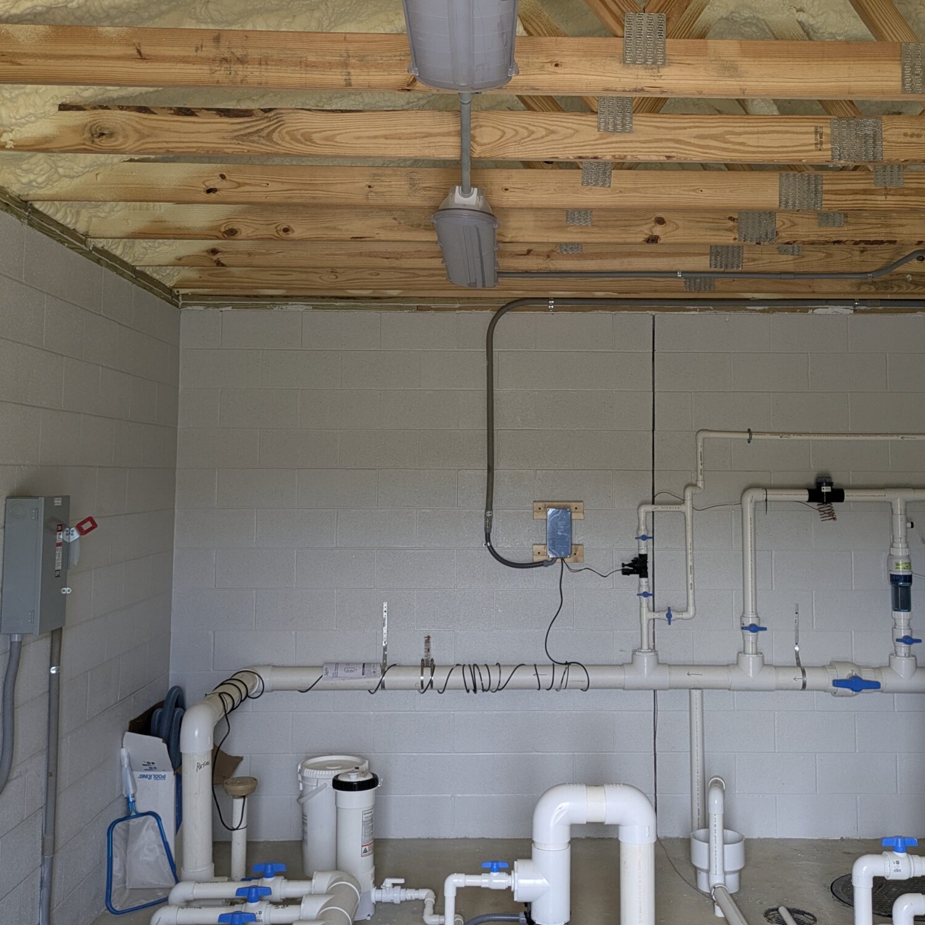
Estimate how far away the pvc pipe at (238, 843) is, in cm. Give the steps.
Opposite edges: (240, 796), (237, 880)
True span ≈ 36.9 cm
Span in the image = √((240 - 237)² + (880 - 796)²) = 84 px
Focal length ≈ 1130 px
Distance from the camera = focal length × true span / span in the image = 1130 × 36.9 / 84 = 496.4 cm
